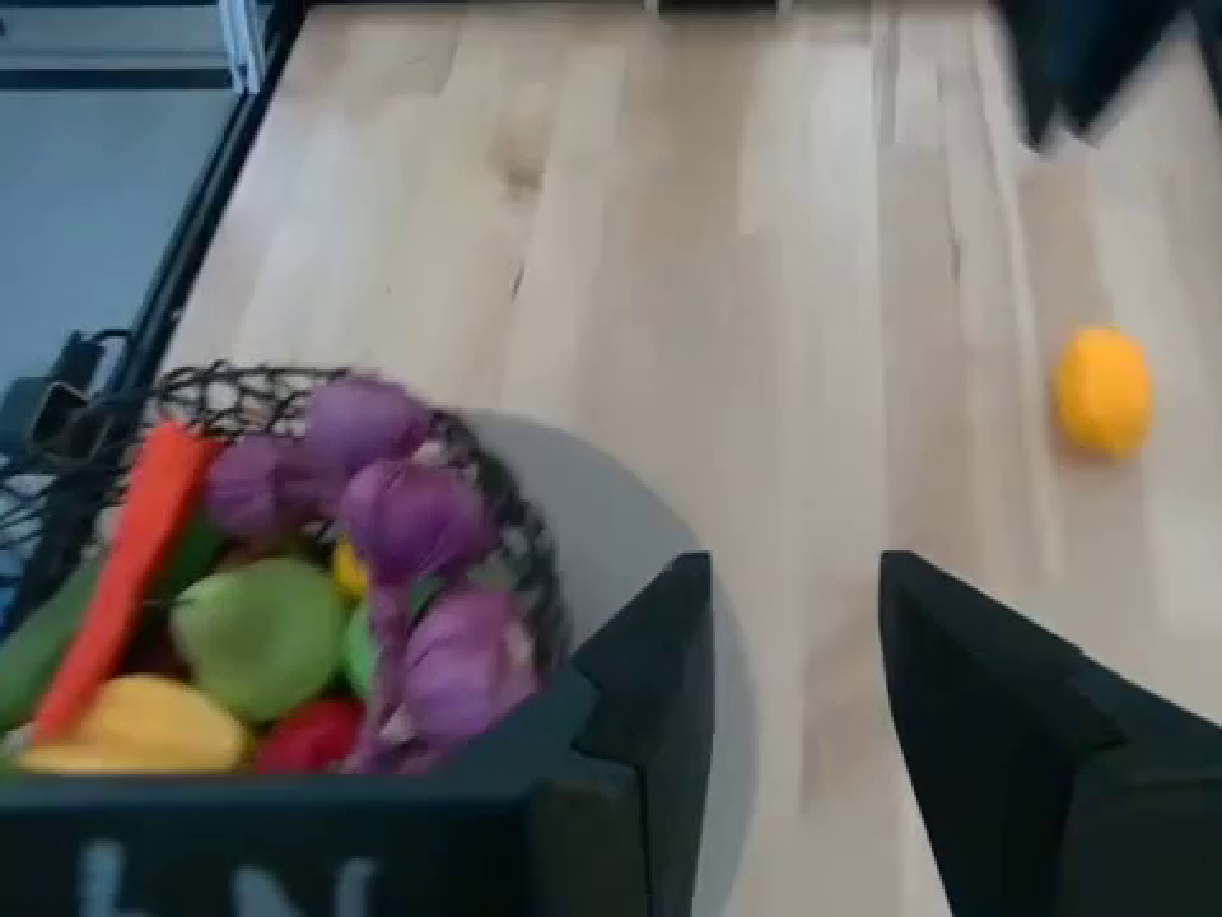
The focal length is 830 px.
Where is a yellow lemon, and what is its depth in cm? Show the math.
Position in the image: (1101, 383)
Opposite edges: (1102, 327), (1102, 452)
Size in the image = 452 - 327 = 125 px
Real size ≈ 7.2 cm
Distance = focal length · real size / size in the image = 830 · 7.2 / 125 = 47.8 cm
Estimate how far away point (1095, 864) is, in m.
0.057
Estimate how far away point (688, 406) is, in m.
0.502
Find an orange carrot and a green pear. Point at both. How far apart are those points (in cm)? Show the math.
Orange carrot: at (171, 459), depth ≈ 38.2 cm
Green pear: at (258, 620), depth ≈ 36.5 cm
Offset in the image plane ≈ 8.7 cm
Depth offset = 38.2 - 36.5 = 1.7 cm
Total distance = √(offset in the image plane² + depth offset²) = √(8.7² + 1.7²) = 8.9 cm
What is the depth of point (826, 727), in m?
0.416
